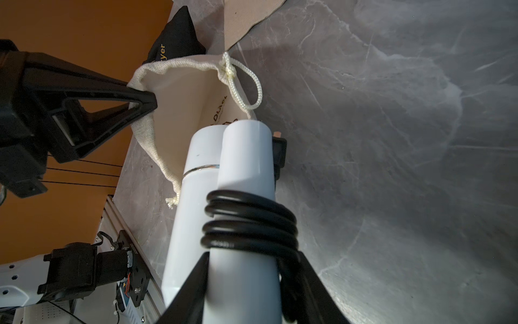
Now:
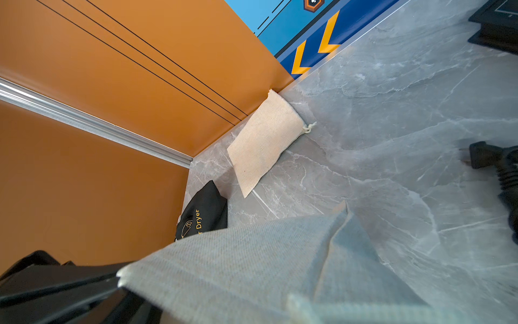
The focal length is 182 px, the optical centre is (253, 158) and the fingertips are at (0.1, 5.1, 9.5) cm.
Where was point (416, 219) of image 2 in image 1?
[430, 123]
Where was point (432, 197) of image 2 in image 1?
[479, 100]
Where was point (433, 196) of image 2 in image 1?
[482, 99]
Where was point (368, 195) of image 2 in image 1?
[383, 77]
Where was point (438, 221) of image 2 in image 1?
[461, 134]
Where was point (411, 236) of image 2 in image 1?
[407, 142]
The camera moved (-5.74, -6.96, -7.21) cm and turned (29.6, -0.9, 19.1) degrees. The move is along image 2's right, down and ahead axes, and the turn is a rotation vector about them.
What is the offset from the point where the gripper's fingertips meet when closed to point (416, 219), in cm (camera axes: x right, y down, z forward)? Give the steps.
Match in image 1: (430, 123)
Lens distortion: small, but non-square pixels can throw off triangulation
Depth by eye ≈ 23.6 cm
Right of the camera ≈ 21.3 cm
Down from the camera ≈ 7.4 cm
From the fingertips = (right, down, depth) - fingertips = (21.3, 7.4, 23.6) - (0.1, 5.1, 9.5) = (21.2, 2.3, 14.1) cm
Is that point where the fingertips would close? no
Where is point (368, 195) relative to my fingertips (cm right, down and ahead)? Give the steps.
Match in image 1: (383, 77)
Lens distortion: small, but non-square pixels can throw off triangulation
Depth by eye ≈ 28.4 cm
Right of the camera ≈ 18.0 cm
Down from the camera ≈ 5.4 cm
From the fingertips = (right, down, depth) - fingertips = (18.0, 5.4, 28.4) - (0.1, 5.1, 9.5) = (17.9, 0.3, 18.9) cm
Is that point where the fingertips would close? no
